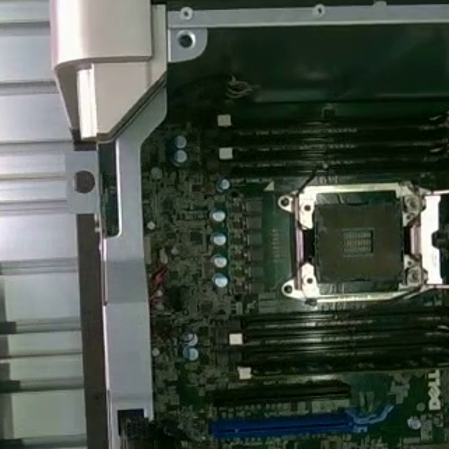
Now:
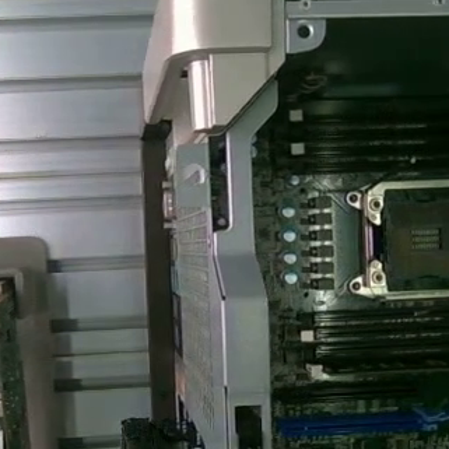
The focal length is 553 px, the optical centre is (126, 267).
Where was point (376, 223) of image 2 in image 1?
[307, 226]
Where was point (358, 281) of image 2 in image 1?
[290, 285]
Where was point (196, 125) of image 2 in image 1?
[83, 133]
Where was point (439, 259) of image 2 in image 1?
[371, 262]
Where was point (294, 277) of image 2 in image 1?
[224, 280]
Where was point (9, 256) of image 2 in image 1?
out of view
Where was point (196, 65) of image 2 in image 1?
[82, 74]
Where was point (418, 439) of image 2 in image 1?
[352, 441]
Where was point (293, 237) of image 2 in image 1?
[223, 240]
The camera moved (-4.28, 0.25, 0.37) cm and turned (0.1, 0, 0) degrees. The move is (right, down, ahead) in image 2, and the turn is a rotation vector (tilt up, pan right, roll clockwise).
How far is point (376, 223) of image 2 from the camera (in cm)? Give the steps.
In image 1: (307, 226)
Lens distortion: small
Without the rotation = (307, 226) rotated by (-0.1, 0, 0) degrees = (307, 227)
Disparity in x = 307 - 376 = -69 px
Pixels from centre = 307 - 126 = 181 px
Depth = (focal length × move right - pixels from centre × move ahead) / disparity = (553 × (-4.28) - 181 × 0.37) / (-69) = (-2366.84 - 66.97) / (-69) = -2433.81 / (-69) = 35.3 cm
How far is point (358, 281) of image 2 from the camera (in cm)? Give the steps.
In image 1: (290, 285)
Lens distortion: small
Without the rotation = (290, 285) rotated by (-0.1, 0, 0) degrees = (290, 286)
Disparity in x = 290 - 358 = -68 px
Pixels from centre = 290 - 126 = 164 px
Depth = (focal length × move right - pixels from centre × move ahead) / disparity = (553 × (-4.28) - 164 × 0.37) / (-68) = (-2366.84 - 60.68) / (-68) = -2427.52 / (-68) = 35.7 cm
